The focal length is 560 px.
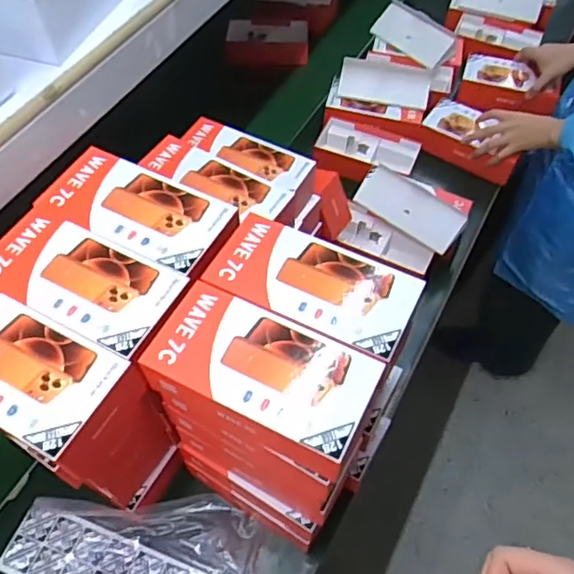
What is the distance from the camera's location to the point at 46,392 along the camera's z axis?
43.5cm

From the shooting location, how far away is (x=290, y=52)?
1265 mm

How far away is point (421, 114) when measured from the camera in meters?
1.084

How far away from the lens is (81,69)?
0.559 m

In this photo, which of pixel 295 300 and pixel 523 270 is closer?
pixel 295 300

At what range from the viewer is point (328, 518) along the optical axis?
0.704 metres

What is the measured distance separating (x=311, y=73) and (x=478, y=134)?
0.428m

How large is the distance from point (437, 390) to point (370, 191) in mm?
843

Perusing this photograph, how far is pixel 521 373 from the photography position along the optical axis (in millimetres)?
1642

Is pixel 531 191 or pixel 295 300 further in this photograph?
pixel 531 191

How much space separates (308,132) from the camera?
113.1 centimetres

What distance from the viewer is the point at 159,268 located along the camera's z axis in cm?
50.3

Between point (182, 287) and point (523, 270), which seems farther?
point (523, 270)

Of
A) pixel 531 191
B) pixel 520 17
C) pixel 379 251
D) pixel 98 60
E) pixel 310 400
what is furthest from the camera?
pixel 520 17

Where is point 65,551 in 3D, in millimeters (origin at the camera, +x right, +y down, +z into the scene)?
(-272, 325, 680)

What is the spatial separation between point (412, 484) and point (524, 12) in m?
1.193

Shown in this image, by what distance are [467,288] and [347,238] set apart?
27.82 inches

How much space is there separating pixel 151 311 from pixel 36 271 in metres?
0.118

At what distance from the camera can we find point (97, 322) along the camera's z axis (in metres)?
0.473

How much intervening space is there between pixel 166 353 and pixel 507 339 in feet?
4.317

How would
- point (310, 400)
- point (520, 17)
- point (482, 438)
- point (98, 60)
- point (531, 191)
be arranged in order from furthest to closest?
1. point (482, 438)
2. point (520, 17)
3. point (531, 191)
4. point (98, 60)
5. point (310, 400)

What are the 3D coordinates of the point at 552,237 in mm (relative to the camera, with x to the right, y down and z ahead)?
(525, -98, 1094)

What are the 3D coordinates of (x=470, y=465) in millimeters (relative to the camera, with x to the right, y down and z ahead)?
(498, 484, 1497)
